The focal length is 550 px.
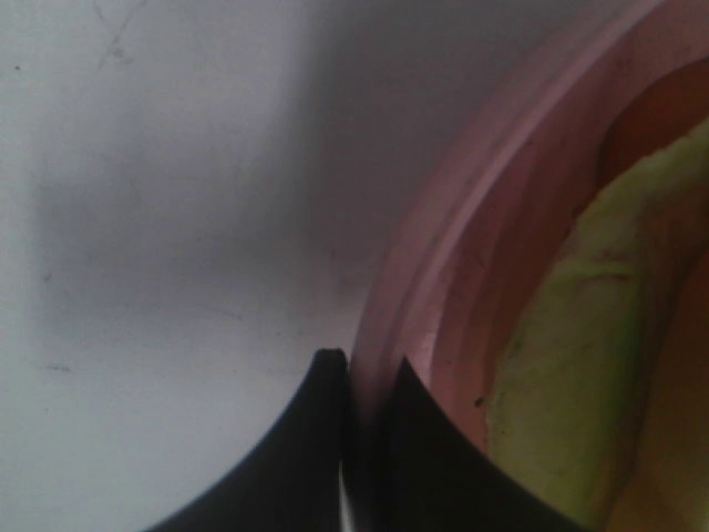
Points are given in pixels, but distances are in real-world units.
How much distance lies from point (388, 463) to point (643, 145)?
83 millimetres

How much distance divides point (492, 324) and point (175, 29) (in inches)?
3.71

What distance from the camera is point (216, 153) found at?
13.2 centimetres

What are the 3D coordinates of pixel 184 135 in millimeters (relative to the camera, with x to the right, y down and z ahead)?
(-39, -25, 129)

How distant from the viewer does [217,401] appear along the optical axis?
15.9 centimetres

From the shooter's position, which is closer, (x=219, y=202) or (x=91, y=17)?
(x=91, y=17)

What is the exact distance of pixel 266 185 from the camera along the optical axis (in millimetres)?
139

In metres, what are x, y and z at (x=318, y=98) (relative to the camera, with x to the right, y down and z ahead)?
(-0.009, -0.035, 0.134)

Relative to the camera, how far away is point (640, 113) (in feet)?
0.382

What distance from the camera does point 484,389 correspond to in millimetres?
126

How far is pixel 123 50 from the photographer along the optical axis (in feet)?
0.389

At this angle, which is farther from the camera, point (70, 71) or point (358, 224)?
point (358, 224)

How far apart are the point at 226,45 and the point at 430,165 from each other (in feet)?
0.196

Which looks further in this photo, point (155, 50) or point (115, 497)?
point (115, 497)

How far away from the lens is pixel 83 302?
0.450 ft

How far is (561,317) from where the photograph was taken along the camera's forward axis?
0.118 metres

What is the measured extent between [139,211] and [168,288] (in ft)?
0.072
